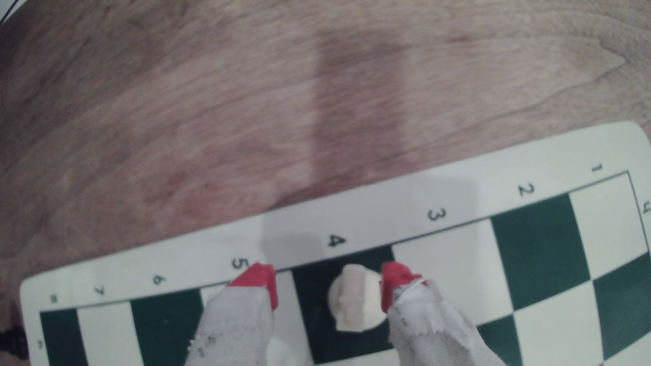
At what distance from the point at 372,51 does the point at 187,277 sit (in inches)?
4.77

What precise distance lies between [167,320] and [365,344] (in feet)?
0.26

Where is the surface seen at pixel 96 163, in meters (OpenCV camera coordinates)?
(-0.121, -0.014, 0.173)

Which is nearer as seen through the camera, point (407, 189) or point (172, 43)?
point (407, 189)

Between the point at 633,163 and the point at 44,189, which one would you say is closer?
the point at 633,163

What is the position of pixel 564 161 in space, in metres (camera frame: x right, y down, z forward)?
(0.091, -0.012, 0.149)

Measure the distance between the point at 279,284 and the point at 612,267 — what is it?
0.14 m

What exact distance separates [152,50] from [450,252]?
0.17m

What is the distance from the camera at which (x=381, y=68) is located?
16.8 cm

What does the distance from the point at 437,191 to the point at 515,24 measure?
9.4 cm

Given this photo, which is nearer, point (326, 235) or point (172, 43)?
point (326, 235)

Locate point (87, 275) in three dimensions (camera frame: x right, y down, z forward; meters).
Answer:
(-0.119, 0.039, 0.158)

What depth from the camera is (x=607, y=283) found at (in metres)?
0.13

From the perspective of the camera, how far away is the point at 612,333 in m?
0.13

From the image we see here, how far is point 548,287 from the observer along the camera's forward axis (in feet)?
0.45

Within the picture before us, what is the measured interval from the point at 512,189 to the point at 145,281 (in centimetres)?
15.2

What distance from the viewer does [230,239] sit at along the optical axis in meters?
0.15

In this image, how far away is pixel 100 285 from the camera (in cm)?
15.6

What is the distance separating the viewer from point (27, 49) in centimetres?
21.2

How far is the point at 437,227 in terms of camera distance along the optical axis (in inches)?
5.84

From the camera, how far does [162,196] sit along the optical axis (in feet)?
0.54
